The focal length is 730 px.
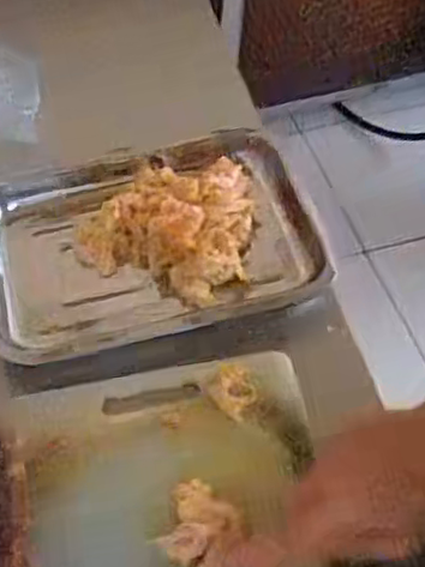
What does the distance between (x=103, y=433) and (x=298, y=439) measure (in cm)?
14.4

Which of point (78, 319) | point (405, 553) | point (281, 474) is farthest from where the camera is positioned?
point (78, 319)

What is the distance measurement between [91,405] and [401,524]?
0.232m

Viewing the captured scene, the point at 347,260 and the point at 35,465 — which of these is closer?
the point at 35,465

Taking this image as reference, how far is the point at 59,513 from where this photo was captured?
20.35 inches

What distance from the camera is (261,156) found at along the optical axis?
2.224 feet

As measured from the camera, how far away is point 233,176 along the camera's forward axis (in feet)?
2.181

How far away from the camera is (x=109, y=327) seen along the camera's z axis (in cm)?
61.2

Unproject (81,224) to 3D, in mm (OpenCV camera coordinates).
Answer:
(-121, -54, 661)

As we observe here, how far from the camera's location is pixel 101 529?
51.2 centimetres

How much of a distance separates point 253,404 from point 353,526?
0.114 meters

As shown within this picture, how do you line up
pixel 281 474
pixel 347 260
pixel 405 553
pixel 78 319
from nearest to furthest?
pixel 405 553 < pixel 281 474 < pixel 78 319 < pixel 347 260

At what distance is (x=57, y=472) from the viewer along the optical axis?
0.532 metres

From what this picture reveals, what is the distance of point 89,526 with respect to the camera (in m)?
0.512

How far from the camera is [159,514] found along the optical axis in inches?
20.37

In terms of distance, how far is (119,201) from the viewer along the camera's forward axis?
645mm

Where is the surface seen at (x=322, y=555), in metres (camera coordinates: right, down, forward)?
(0.069, 0.174, 0.487)

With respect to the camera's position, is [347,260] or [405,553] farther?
[347,260]

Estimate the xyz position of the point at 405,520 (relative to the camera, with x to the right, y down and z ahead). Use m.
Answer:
(0.118, 0.147, 0.476)

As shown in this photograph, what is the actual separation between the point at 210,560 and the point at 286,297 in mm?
212

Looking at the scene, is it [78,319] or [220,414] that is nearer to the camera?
[220,414]

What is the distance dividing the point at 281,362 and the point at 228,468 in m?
0.095

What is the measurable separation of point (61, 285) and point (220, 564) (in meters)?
0.264
